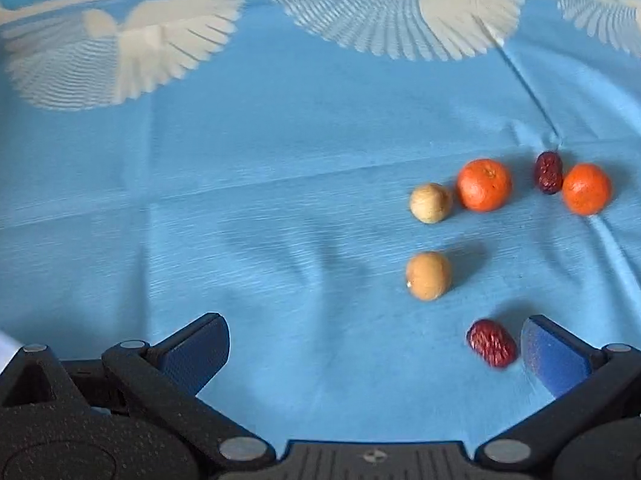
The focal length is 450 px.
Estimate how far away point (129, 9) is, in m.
0.370
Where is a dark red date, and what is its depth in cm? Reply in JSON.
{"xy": [548, 171], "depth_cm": 30.8}
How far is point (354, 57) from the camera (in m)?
0.369
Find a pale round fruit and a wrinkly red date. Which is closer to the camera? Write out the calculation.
Pale round fruit: at (430, 202), depth ≈ 27.3 cm
Wrinkly red date: at (492, 343), depth ≈ 22.9 cm
Depths: 22.9 < 27.3
Closer to the camera: wrinkly red date
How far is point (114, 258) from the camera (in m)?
0.247
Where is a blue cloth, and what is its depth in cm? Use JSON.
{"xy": [209, 181], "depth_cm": 28.6}
